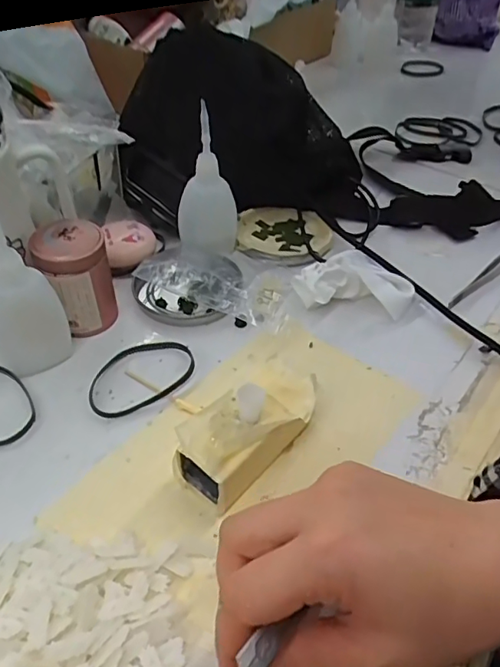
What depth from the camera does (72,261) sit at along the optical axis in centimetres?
32.2

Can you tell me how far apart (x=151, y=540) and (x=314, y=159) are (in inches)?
13.21

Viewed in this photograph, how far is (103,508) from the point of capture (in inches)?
10.75

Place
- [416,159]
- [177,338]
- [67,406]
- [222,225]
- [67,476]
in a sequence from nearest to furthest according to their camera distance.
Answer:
[67,476]
[67,406]
[177,338]
[222,225]
[416,159]

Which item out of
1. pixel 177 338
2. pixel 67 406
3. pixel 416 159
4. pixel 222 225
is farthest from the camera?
pixel 416 159

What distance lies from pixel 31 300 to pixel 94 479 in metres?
0.109

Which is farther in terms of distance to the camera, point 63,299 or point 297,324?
point 297,324

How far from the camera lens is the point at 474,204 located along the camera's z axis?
0.469 metres

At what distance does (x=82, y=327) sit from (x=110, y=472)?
0.109 metres

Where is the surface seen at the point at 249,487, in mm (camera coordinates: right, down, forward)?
(0, 81, 280)

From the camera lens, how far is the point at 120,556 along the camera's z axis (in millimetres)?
249

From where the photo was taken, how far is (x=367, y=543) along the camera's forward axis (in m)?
0.187

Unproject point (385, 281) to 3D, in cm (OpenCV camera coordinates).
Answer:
(10.0, -3.8, 39.3)

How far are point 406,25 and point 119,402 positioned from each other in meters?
0.859

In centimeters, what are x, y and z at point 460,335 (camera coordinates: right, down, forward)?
(14.7, 0.1, 37.3)

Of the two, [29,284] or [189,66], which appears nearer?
[29,284]

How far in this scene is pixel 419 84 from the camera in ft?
2.753

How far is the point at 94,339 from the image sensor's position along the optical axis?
36.3 centimetres

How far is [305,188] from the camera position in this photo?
0.462 metres

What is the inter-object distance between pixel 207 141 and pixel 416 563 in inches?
11.85

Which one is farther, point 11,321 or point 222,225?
point 222,225

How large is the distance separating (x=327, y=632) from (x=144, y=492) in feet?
0.390

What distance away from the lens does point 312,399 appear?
0.283m
